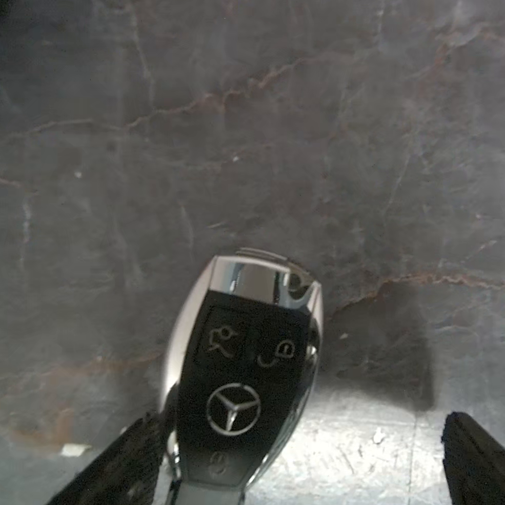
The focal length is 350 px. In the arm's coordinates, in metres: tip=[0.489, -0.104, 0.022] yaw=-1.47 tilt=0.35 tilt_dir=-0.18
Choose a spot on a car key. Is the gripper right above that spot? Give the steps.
Car key: pixel (243, 348)
Where the gripper would land: (302, 435)
Gap right in the picture ≈ -0.015 m
Gap up in the picture ≈ 0.032 m
Picture right, in the arm's axes = (cos(yaw), sin(yaw)) = (cos(-1.47), sin(-1.47)) = (0.101, -0.995)
Picture up, in the arm's axes = (-sin(yaw), cos(yaw)) = (0.995, 0.101)
Move = gap right × picture right + gap up × picture up = -0.015 × (0.101, -0.995) + 0.032 × (0.995, 0.101) = (0.030, 0.018) m
Target = tip + move = (0.489, -0.104) + (0.030, 0.018) = (0.519, -0.086) m
Distance to move = √(0.030² + 0.018²) = 0.035 m
Lined up (within 0.02 m)? 0.035 ≥ 0.02, so no
